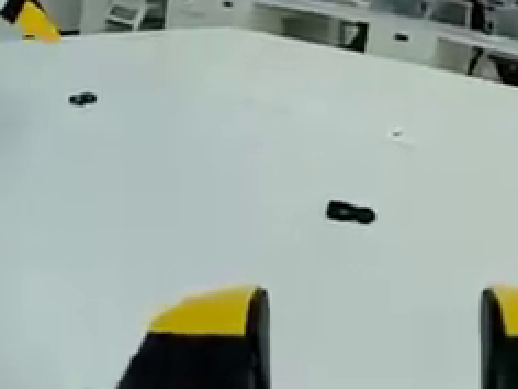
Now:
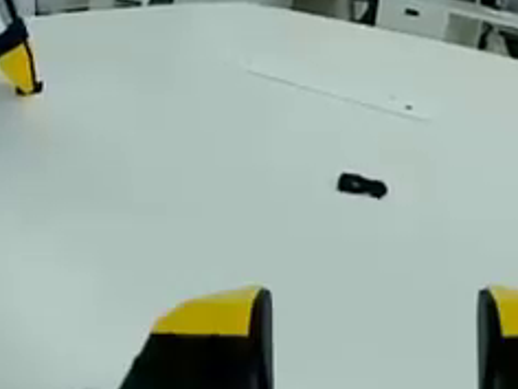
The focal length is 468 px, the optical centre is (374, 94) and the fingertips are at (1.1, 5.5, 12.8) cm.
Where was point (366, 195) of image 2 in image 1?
[354, 222]
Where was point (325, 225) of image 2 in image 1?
[316, 249]
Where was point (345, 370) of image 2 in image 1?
[339, 387]
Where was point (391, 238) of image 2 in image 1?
[382, 261]
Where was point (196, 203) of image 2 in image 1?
[188, 226]
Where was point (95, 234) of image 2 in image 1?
[89, 253]
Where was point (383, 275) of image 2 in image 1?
[372, 298]
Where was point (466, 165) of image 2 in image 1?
[453, 191]
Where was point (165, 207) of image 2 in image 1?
[158, 230]
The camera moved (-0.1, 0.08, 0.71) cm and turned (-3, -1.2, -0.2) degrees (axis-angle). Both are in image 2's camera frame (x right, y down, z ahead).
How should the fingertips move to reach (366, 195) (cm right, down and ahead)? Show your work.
Match in image 1: (354, 222)
Lens distortion: small
With the camera's turn undone = (354, 222) rotated by (3, 1.2, 0.2) degrees = (364, 196)
Parallax in x = 364 − 366 = -2 px, too small to triangulate
Depth by eye ≈ 30.3 cm
Right of the camera = (x − centre x) × depth / focal length = (366 − 374) × 30.3 / 468 = -0.5 cm
Down from the camera = (y − centre y) × depth / focal length = (195 − 94) × 30.3 / 468 = 6.5 cm
From the fingertips = (right, down, depth) − fingertips = (-0.5, 6.5, 30.3) − (1.1, 5.5, 12.8) = (-1.6, 1.0, 17.5) cm
Between the fingers? no
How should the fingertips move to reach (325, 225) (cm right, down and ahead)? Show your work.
Match in image 1: (316, 249)
Lens distortion: small
With the camera's turn undone = (316, 249) rotated by (3, 1.2, 0.2) degrees = (326, 222)
Parallax in y = 222 − 225 = -3 px, too small to triangulate
Depth by eye ≈ 26.0 cm
Right of the camera ≈ -2.8 cm
Down from the camera ≈ 7.5 cm
From the fingertips = (right, down, depth) − fingertips = (-2.8, 7.5, 26.0) − (1.1, 5.5, 12.8) = (-3.9, 2.0, 13.2) cm
Between the fingers? no
